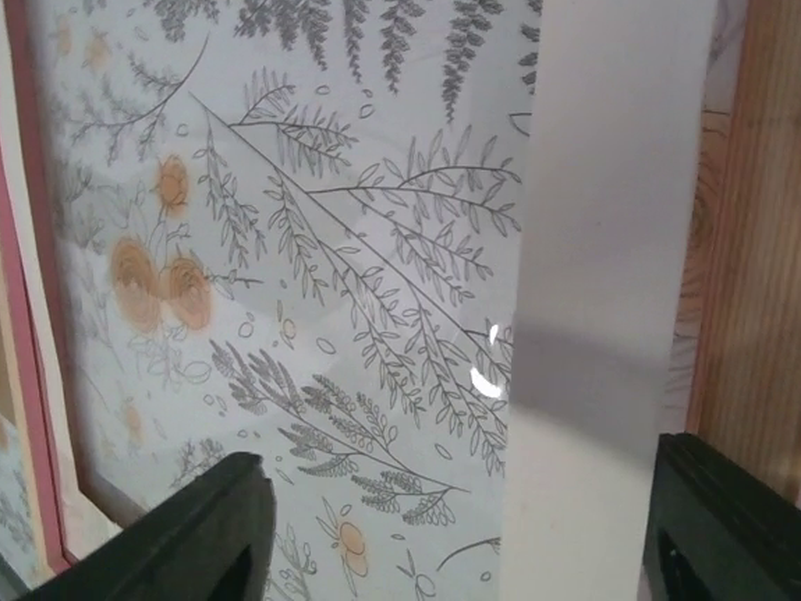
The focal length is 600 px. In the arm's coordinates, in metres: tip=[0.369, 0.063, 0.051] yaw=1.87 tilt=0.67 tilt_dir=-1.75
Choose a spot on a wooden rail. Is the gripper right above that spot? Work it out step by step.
Wooden rail: at (796, 211)
Spot straight below the gripper: (528, 432)
Error right in the image: about 0.041 m
Error up in the image: about 0.043 m
Image right, in the arm's axes = (cos(yaw), sin(yaw)) = (cos(1.87), sin(1.87)) = (-0.295, 0.956)
Image up, in the arm's axes = (-sin(yaw), cos(yaw)) = (-0.956, -0.295)
Move = error right * image right + error up * image up = 0.041 * (-0.295, 0.956) + 0.043 * (-0.956, -0.295) = (-0.053, 0.027) m
Target = tip + move = (0.369, 0.063) + (-0.053, 0.027) = (0.316, 0.090) m
Distance to move = sqrt((-0.053)^2 + 0.027^2) = 0.059 m
Lined up (within 0.02 m)? 0.059 >= 0.02, so no
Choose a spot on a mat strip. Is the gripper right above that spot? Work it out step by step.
Mat strip: at (608, 211)
Spot straight below the gripper: (528, 432)
Error right in the image: about 0.015 m
Error up in the image: about 0.042 m
Image right, in the arm's axes = (cos(yaw), sin(yaw)) = (cos(1.87), sin(1.87)) = (-0.295, 0.956)
Image up, in the arm's axes = (-sin(yaw), cos(yaw)) = (-0.956, -0.295)
Move = error right * image right + error up * image up = 0.015 * (-0.295, 0.956) + 0.042 * (-0.956, -0.295) = (-0.045, 0.002) m
Target = tip + move = (0.369, 0.063) + (-0.045, 0.002) = (0.324, 0.065) m
Distance to move = sqrt((-0.045)^2 + 0.002^2) = 0.045 m
Lined up (within 0.02 m)? 0.045 >= 0.02, so no
